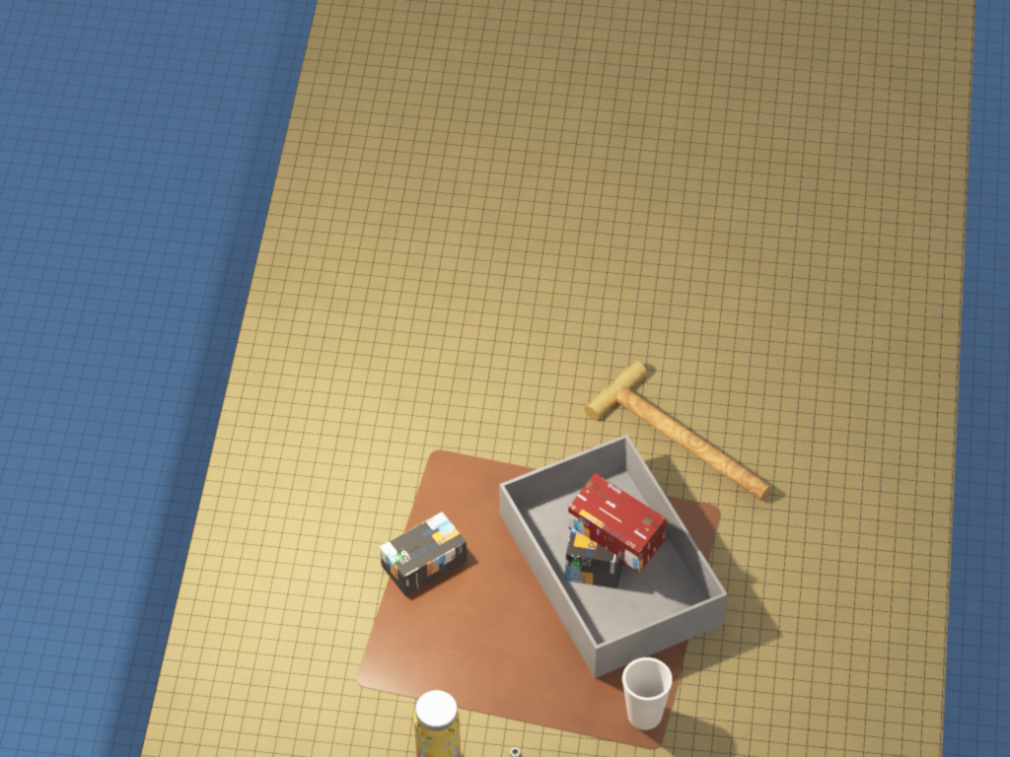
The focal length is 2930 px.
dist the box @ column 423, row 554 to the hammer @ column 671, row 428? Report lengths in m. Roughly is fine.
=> Estimated: 0.4 metres.
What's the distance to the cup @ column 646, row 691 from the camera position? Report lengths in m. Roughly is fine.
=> About 4.0 metres from the camera.
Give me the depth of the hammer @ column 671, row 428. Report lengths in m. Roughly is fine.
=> 4.2 metres, roughly.
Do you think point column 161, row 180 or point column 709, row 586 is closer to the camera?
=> Point column 709, row 586, it seems.
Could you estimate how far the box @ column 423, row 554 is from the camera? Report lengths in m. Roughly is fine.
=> I'd estimate 4.1 metres.
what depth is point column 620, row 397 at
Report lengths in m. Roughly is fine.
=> 4.3 metres.
